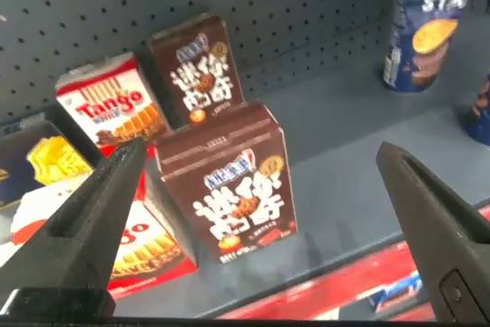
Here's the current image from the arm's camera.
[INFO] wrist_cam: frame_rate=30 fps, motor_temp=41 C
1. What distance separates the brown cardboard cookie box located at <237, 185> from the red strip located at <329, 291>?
approx. 155 mm
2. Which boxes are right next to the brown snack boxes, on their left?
The red and white Tango boxes
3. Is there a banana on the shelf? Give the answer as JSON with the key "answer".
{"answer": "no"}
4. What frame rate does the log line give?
30 fps
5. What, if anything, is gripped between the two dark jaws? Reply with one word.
Nothing
